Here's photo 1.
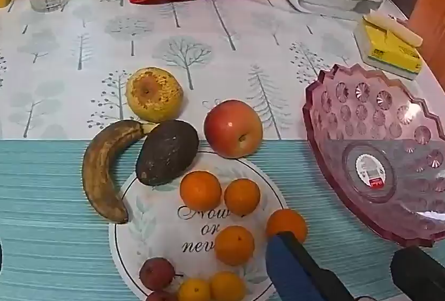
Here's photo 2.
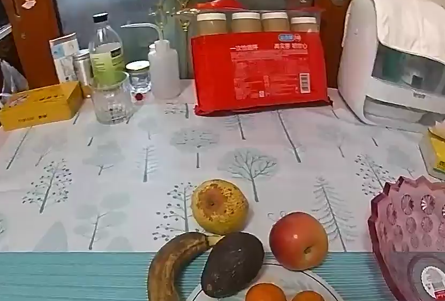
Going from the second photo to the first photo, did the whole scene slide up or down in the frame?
up
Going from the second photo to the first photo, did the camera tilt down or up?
down
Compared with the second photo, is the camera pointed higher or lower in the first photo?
lower
